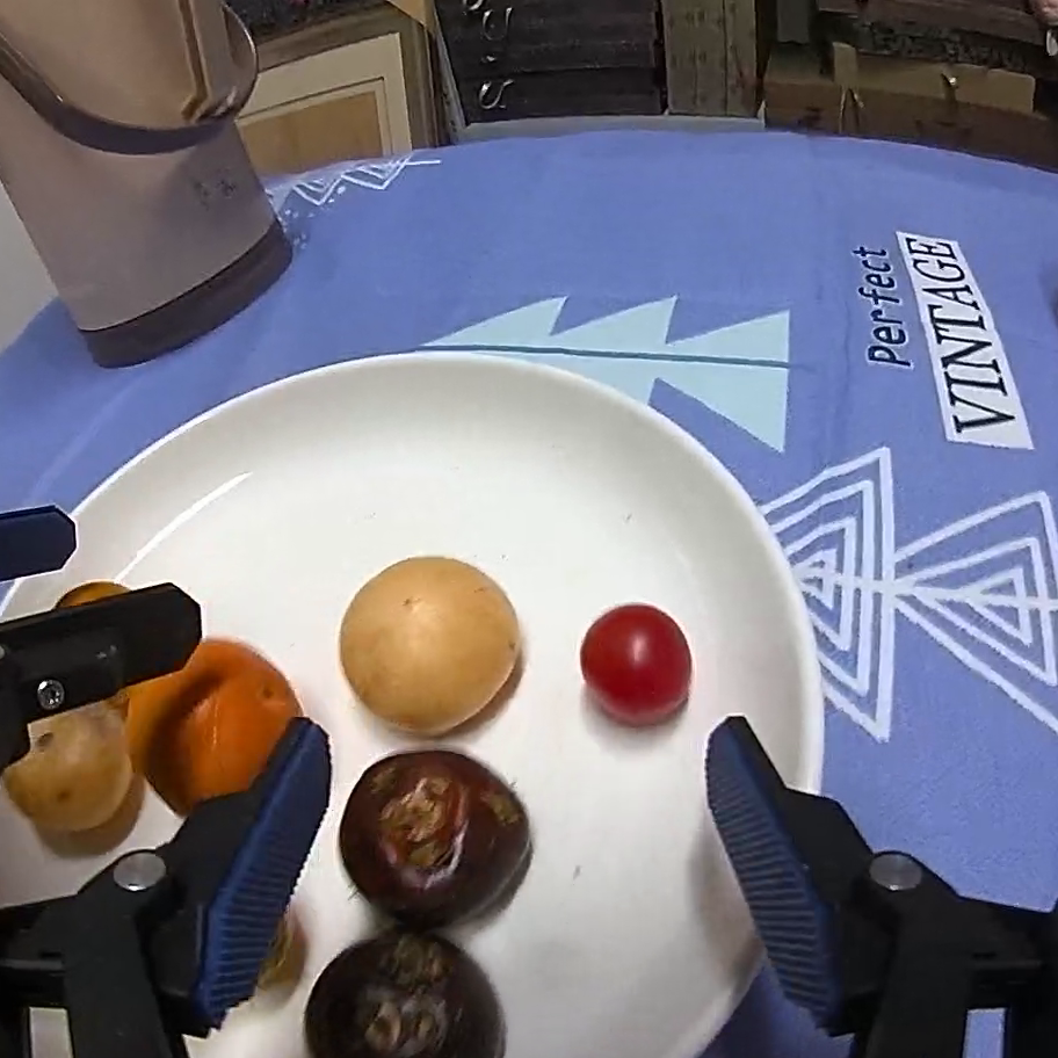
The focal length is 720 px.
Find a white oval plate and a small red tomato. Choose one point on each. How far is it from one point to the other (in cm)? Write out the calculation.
White oval plate: at (620, 958), depth ≈ 13.2 cm
Small red tomato: at (632, 660), depth ≈ 15.9 cm
Offset in the image plane ≈ 6.1 cm
Depth offset = 15.9 - 13.2 = 2.7 cm
Straight-line distance = √(offset in the image plane² + depth offset²) = √(6.1² + 2.7²) = 6.7 cm
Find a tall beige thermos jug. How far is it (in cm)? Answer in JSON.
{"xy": [104, 69], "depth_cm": 26.0}
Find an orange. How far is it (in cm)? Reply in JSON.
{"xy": [208, 723], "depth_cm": 14.0}
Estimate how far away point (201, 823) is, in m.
0.086
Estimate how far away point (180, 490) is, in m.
0.245
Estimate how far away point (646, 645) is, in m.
0.160
